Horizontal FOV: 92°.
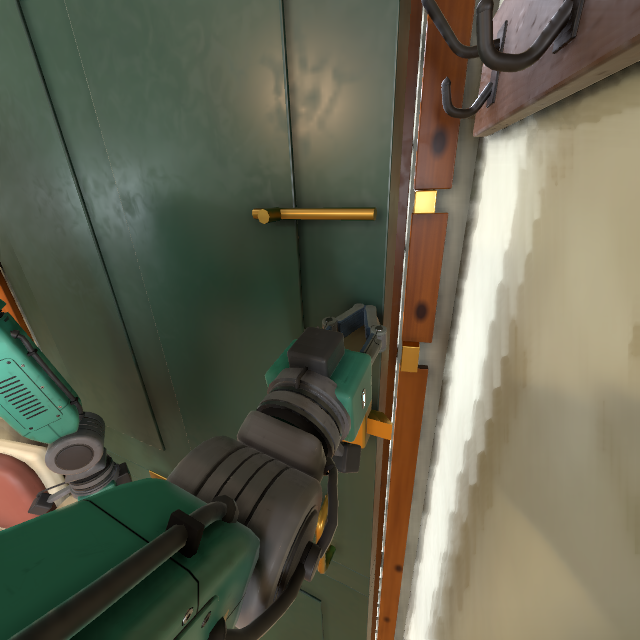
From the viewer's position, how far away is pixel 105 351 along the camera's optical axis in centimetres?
61.0

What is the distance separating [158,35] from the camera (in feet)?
1.02

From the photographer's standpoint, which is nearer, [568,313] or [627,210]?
[627,210]

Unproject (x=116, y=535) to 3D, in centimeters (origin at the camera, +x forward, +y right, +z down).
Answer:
(9.5, -6.3, 6.7)

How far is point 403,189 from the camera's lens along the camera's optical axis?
1.566ft

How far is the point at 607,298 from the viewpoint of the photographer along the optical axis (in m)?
0.14

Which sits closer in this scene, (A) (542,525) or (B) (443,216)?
(A) (542,525)

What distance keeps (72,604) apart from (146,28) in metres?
0.46

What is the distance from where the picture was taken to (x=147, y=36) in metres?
0.32

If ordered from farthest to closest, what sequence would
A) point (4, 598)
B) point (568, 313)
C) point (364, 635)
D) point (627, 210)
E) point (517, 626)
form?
point (364, 635)
point (517, 626)
point (568, 313)
point (627, 210)
point (4, 598)

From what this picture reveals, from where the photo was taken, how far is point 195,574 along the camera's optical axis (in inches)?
3.56

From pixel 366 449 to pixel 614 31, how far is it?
0.42 meters

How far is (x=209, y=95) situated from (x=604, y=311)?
376 millimetres

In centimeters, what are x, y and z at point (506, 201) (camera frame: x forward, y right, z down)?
(28.1, 17.2, -10.9)

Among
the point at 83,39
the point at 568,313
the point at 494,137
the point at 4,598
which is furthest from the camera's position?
the point at 83,39

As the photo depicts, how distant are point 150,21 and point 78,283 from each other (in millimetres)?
434

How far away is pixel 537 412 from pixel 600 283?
9.6 centimetres

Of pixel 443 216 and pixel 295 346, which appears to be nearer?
pixel 295 346

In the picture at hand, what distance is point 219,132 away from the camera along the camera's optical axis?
324 mm

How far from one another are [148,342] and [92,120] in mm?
334

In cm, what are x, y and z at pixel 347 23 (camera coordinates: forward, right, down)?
(24.7, 2.2, -24.0)

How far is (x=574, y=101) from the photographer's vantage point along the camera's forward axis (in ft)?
0.59

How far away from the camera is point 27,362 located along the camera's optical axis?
40.8 cm
